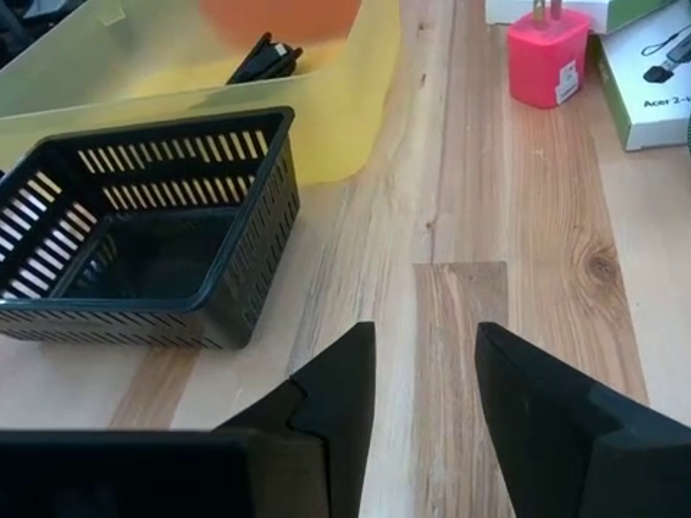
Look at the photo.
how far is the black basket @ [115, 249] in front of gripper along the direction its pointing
About 15 cm
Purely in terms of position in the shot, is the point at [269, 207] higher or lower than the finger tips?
Higher
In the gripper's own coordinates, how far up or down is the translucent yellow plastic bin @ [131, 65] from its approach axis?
8 cm up
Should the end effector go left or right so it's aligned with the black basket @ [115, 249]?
Left
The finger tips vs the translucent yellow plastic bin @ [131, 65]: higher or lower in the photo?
Lower
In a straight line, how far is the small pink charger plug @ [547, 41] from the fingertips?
About 19 cm
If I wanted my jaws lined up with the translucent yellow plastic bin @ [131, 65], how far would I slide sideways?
23 cm left
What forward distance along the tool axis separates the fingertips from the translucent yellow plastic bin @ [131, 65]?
About 33 cm
